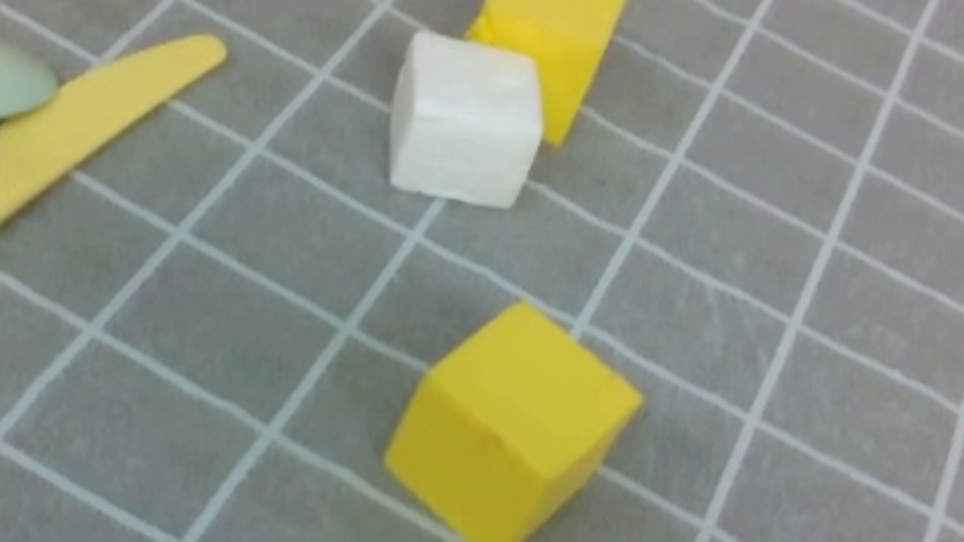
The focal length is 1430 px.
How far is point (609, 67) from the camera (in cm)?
43.6
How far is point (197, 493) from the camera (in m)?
0.314
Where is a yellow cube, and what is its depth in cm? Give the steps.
Pixel: (519, 413)
Edge pixels: (431, 509), (582, 346)
Size in pixels = sqrt((582 - 431)**2 + (509 - 346)**2) = 222 px
True size ~ 4.9 cm
Depth = focal length * true size / size in pixels = 1430 * 4.9 / 222 = 31.6 cm
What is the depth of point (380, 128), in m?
0.396
